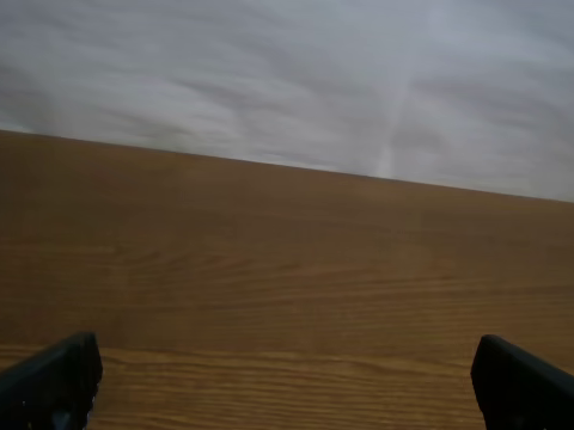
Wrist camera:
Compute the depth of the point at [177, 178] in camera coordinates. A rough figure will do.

It's 0.53 m away.

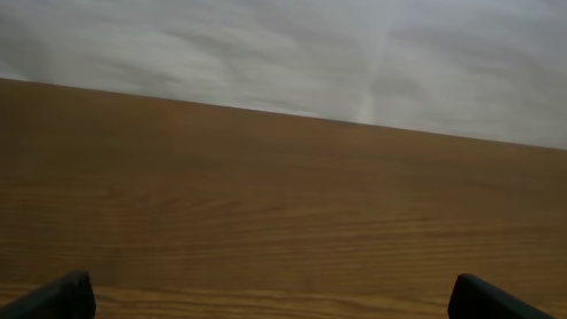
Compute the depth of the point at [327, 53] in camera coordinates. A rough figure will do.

It's 0.58 m away.

